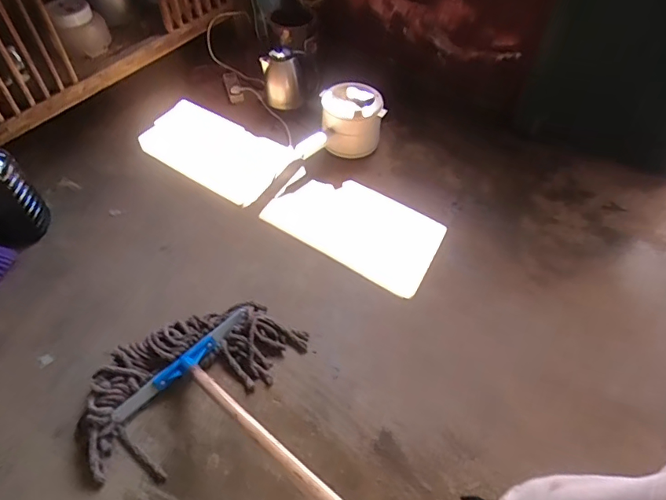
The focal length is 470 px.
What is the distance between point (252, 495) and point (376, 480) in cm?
26.7

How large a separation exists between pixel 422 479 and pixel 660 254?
994mm

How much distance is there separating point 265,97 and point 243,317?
3.490ft

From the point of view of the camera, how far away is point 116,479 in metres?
1.007

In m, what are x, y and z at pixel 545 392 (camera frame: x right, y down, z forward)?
(0.528, 0.355, 1.167)

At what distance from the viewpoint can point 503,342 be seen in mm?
1243

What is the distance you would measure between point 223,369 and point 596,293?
1.034 metres

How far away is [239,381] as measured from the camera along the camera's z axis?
3.764 ft

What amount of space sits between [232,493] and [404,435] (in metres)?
0.398

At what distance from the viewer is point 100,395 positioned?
1058mm

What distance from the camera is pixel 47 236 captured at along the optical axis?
4.842 feet

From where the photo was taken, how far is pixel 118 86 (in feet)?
5.703

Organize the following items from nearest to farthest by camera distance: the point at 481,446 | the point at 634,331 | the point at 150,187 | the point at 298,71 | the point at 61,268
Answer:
the point at 481,446 < the point at 634,331 < the point at 61,268 < the point at 150,187 < the point at 298,71

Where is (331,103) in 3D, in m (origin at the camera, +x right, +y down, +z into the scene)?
(-0.004, -0.506, 1.621)

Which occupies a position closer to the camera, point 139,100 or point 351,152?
point 351,152

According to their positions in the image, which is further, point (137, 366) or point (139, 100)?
point (139, 100)

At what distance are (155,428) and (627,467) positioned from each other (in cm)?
107.2

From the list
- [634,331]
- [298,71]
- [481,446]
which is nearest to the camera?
[481,446]

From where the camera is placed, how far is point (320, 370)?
1.171 metres

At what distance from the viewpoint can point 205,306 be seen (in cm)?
130.8

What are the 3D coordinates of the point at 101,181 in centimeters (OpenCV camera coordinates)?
(-79.5, -23.4, 161.4)

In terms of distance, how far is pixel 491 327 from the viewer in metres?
1.270

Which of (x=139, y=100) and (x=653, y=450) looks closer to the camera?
(x=653, y=450)
